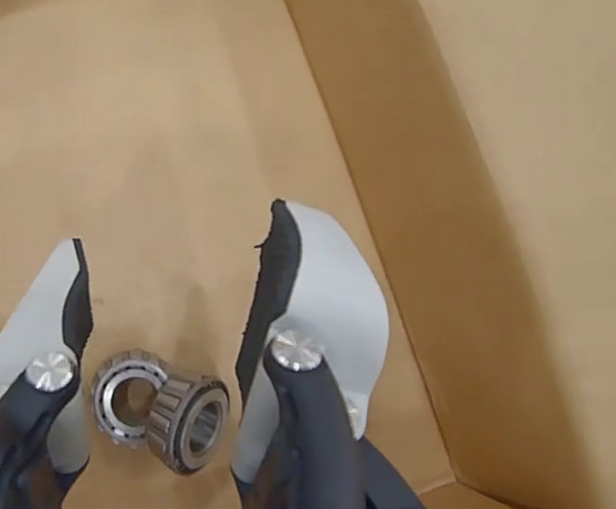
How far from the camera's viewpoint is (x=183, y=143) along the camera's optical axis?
21.6 centimetres

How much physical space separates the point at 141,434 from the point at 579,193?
0.565 ft

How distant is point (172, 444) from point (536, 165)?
0.155m

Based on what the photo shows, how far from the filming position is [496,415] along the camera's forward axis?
202 millimetres

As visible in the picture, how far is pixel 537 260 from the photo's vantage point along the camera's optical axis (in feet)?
0.590

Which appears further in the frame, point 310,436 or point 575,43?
point 575,43

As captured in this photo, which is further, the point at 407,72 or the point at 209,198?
the point at 209,198

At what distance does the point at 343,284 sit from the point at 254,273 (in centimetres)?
12.3

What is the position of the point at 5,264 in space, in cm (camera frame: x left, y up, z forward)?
(12.8, -0.5, 18.4)

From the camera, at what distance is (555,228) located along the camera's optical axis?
181 mm

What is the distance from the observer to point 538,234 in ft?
0.592

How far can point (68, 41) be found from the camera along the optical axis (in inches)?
8.07

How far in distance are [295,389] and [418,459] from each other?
6.60 inches

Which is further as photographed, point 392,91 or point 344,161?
point 344,161

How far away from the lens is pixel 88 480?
0.606 feet

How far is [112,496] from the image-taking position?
7.36 inches

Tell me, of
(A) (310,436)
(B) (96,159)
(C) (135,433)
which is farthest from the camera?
(B) (96,159)

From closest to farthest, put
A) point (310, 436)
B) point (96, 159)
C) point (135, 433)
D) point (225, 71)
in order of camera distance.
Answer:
point (310, 436), point (135, 433), point (96, 159), point (225, 71)

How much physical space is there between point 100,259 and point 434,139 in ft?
0.457

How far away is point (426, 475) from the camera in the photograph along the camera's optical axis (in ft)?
0.749

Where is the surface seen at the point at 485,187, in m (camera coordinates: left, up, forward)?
(-0.057, 0.022, 0.184)

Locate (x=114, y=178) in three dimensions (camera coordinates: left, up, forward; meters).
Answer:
(0.085, 0.034, 0.204)

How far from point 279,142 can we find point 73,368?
0.168m
